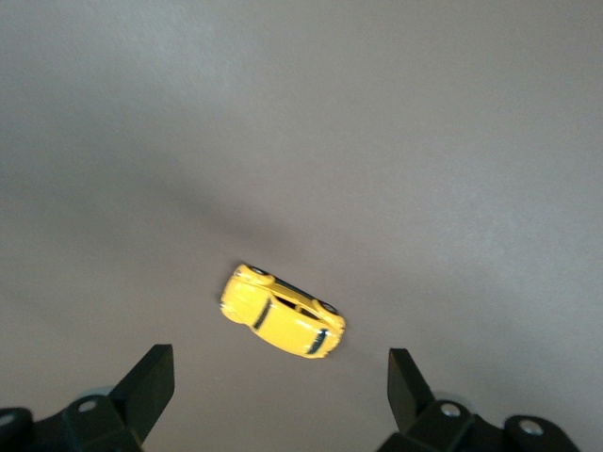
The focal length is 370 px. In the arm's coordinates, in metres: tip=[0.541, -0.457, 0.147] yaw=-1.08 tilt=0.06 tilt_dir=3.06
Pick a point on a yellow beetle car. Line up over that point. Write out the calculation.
Yellow beetle car: pixel (296, 322)
Where the gripper would land: (298, 277)
Error right in the image: about -0.001 m
Error up in the image: about -0.027 m
Image right, in the arm's axes = (cos(yaw), sin(yaw)) = (cos(-1.08), sin(-1.08)) = (0.471, -0.882)
Image up, in the arm's axes = (-sin(yaw), cos(yaw)) = (0.882, 0.471)
Move = error right * image right + error up * image up = -0.001 * (0.471, -0.882) + (-0.027) * (0.882, 0.471) = (-0.024, -0.012) m
Goal = tip + move = (0.541, -0.457) + (-0.024, -0.012) = (0.517, -0.469) m
Length of the move = sqrt((-0.024)^2 + (-0.012)^2) = 0.027 m
Lined up already (within 0.02 m)? 0.027 >= 0.02, so no
